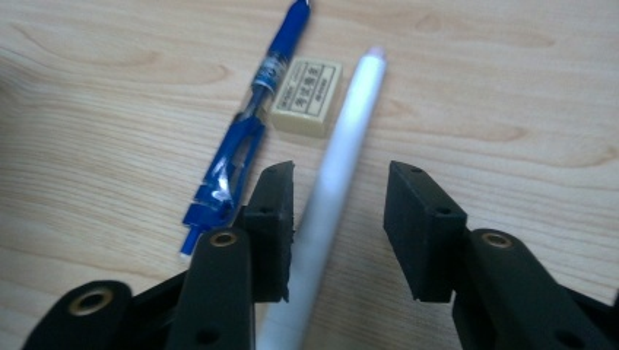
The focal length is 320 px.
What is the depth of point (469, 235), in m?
0.069
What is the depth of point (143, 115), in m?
0.145
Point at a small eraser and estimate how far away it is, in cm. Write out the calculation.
Position in the image: (307, 88)
Opposite edges: (280, 88), (331, 103)
Size in pixels = sqrt((331 - 280)**2 + (103 - 88)**2) = 53 px
Actual size ~ 2.3 cm
Distance from the camera = focal length * actual size / size in pixels = 320 * 2.3 / 53 = 13.9 cm
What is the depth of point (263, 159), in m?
0.131
